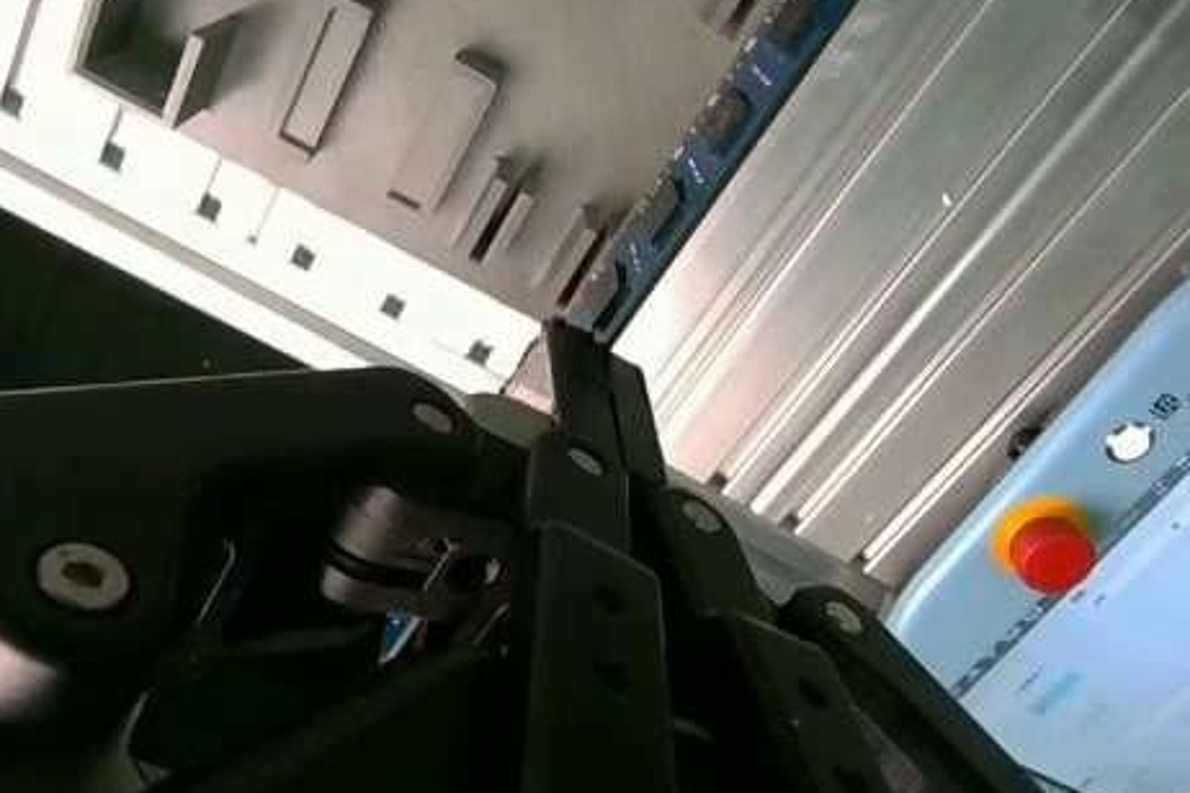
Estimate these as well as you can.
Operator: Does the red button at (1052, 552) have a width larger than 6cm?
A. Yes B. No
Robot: B.
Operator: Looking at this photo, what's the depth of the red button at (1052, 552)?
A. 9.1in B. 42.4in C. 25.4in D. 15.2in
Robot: D.
